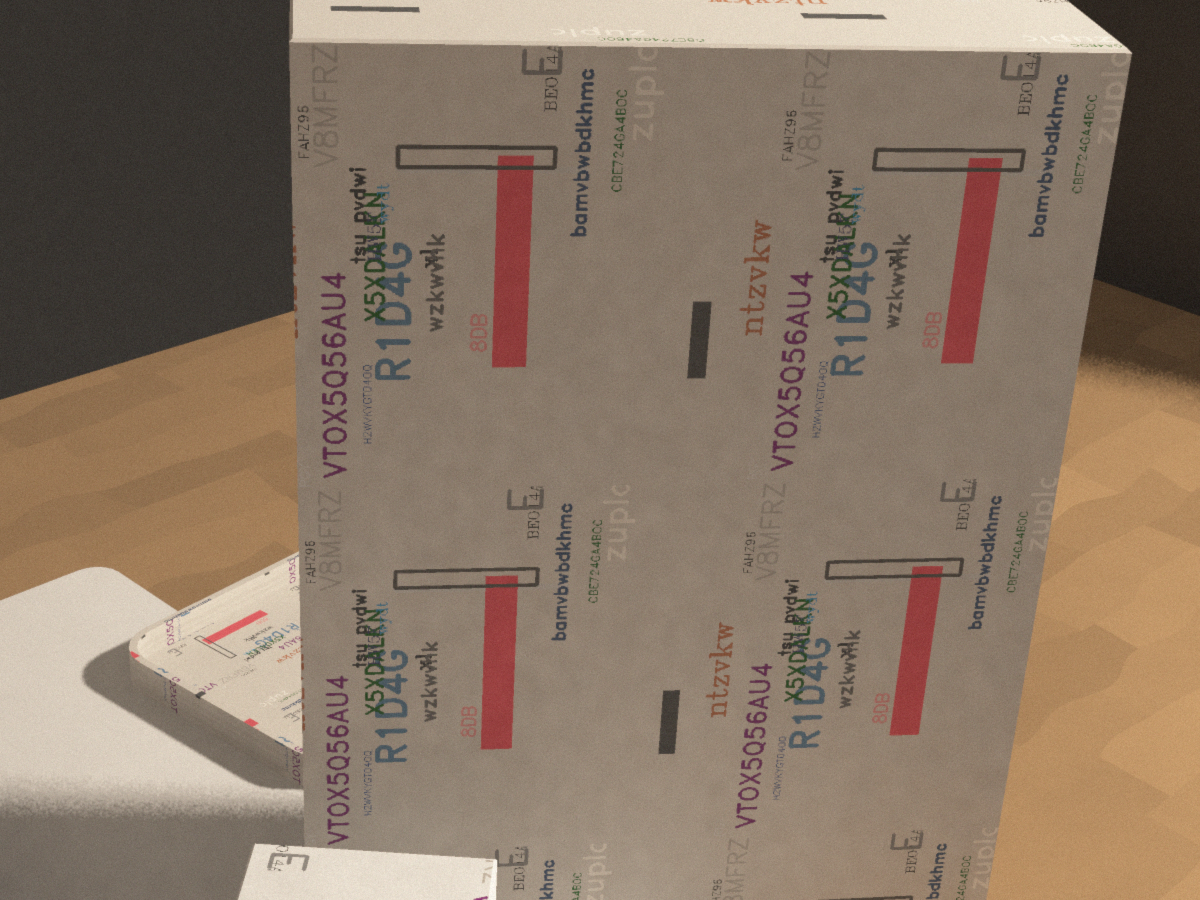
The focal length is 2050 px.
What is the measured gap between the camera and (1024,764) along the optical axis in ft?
2.29

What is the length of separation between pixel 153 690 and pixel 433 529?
0.21 m

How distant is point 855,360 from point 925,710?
0.11 metres

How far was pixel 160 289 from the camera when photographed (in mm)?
2706

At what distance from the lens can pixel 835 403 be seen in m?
0.53

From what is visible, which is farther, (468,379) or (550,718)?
(550,718)

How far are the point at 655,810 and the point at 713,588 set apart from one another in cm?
7.4

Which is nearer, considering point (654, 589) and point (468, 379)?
point (468, 379)

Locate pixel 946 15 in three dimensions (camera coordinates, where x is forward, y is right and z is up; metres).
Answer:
(0.514, 0.087, 0.109)

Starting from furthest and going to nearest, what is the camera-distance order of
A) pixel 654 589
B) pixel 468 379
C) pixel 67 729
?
pixel 67 729 > pixel 654 589 > pixel 468 379

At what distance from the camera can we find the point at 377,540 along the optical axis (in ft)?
1.73

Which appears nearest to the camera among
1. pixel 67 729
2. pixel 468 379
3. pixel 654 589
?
pixel 468 379

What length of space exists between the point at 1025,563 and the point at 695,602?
0.299 feet

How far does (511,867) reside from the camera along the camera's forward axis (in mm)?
582

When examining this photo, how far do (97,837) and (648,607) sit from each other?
20.6 centimetres

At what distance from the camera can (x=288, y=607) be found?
75.6 centimetres

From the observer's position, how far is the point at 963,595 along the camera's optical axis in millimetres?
560

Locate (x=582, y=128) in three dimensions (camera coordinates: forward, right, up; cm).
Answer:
(48.5, -0.4, 7.6)

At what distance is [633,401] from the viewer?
0.52 metres

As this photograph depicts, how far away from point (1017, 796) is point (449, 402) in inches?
10.88

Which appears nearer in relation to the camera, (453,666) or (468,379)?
(468,379)

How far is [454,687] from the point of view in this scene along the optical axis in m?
0.55

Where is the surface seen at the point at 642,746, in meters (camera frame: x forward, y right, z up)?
(0.569, 0.012, -0.082)
